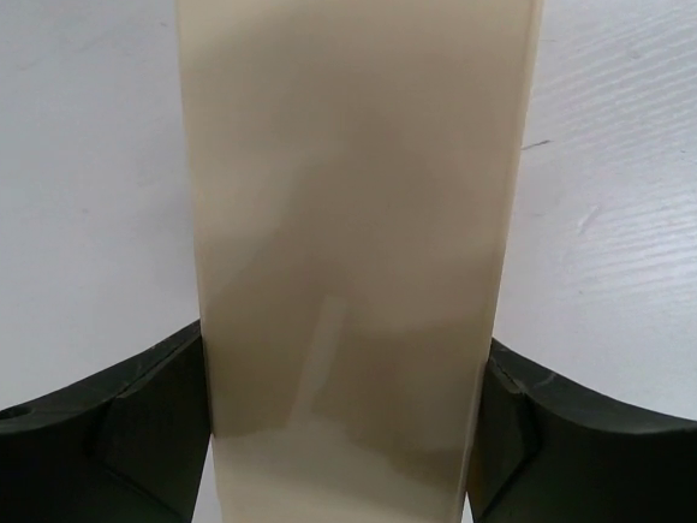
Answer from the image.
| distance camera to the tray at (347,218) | 96 mm |
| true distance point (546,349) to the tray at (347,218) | 132 mm |
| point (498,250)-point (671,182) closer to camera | Point (498,250) |
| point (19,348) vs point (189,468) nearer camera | Point (189,468) |
